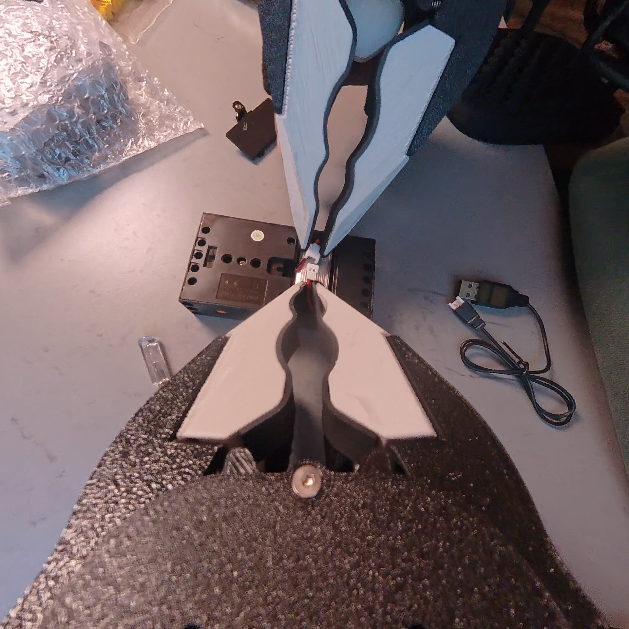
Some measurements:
How far are the spot at 302,193 and the spot at 64,271 from each other? I need it in centimetres. Digits only.
=> 15.1
What depth would a depth sensor at the camera report for the spot at 64,271? I need it in centimetres. Digits only.
=> 15.9
Distance of the spot at 17,127 from the lens? I need it in centimetres. Digits only.
=> 14.5
What's the depth of the spot at 211,4 in this frame? I need it in centimetres. Digits only.
=> 24.4
what's the real distance the spot at 17,127 to the spot at 350,206
I need it in centimetres. Digits only.
=> 18.8
Give an estimate of the distance between the spot at 174,249 and the spot at 184,357. I need it in centimetres. Digits only.
=> 7.2
What depth does the camera see the spot at 350,206 at? I need it in centimetres. Digits only.
=> 13.5
